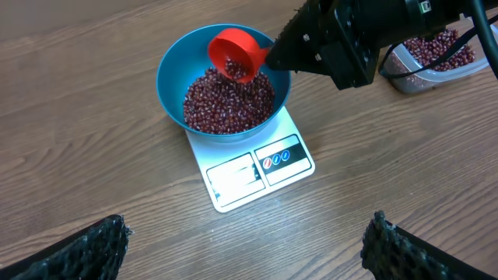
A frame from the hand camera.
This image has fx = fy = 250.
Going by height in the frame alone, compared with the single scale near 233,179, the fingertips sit lower.
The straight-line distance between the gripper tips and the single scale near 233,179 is 256 mm.
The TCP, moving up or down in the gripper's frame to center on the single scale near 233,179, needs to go 129 mm down.
